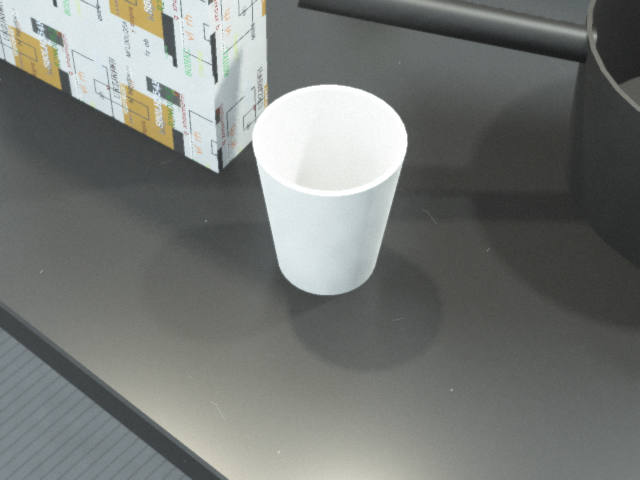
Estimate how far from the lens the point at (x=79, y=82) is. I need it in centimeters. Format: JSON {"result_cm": 93.6}
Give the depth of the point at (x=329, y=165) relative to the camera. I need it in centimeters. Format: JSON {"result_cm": 85.2}
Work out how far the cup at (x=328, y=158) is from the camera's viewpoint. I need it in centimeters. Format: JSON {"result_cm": 84.9}
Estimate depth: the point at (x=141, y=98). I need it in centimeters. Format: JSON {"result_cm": 90.5}
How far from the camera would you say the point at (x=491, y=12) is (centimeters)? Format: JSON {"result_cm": 82.2}
